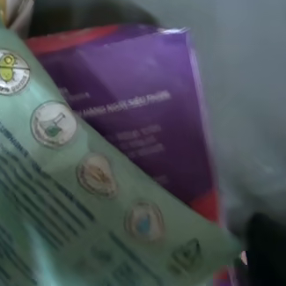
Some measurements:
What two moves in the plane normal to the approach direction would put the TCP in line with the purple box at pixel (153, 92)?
right 1.8 cm, then up 4.1 cm

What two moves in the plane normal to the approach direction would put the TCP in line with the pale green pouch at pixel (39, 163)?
left 1.7 cm, then up 2.8 cm

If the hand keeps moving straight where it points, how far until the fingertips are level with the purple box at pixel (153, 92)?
2.1 cm

